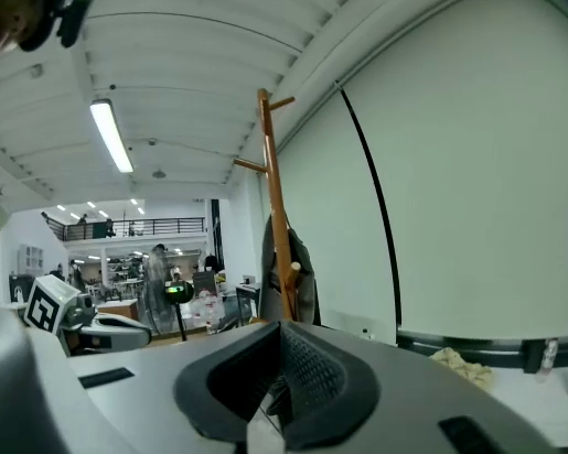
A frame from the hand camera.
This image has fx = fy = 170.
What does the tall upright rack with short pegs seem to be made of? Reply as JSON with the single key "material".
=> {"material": "wood"}
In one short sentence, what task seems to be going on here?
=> No clear task is under way, as the gripper doesn't appear to be holding anything.
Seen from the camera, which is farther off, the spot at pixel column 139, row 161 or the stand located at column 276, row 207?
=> the spot at pixel column 139, row 161
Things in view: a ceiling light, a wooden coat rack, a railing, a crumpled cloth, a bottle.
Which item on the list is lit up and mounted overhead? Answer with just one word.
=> Light
